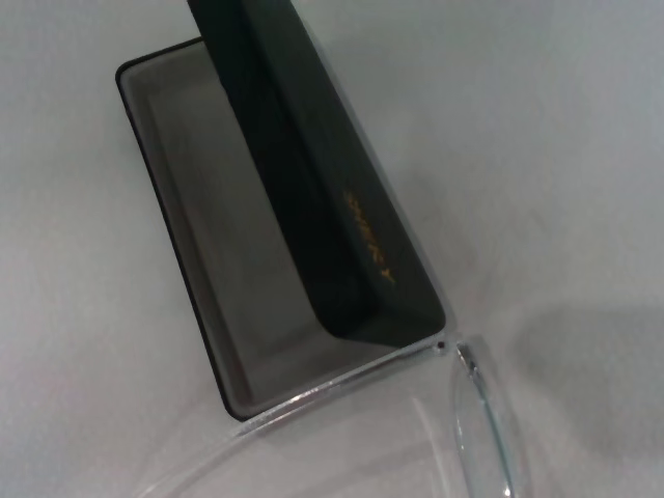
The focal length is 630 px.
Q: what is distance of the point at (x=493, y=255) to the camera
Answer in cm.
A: It's roughly 29 centimetres from the lens.
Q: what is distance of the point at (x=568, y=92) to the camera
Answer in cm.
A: It's roughly 31 centimetres from the lens.
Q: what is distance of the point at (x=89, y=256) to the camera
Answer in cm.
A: It's roughly 30 centimetres from the lens.
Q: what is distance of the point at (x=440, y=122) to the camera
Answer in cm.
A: It's roughly 31 centimetres from the lens.
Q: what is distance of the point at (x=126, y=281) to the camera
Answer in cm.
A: It's roughly 30 centimetres from the lens.
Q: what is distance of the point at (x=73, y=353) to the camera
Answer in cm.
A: It's roughly 29 centimetres from the lens.
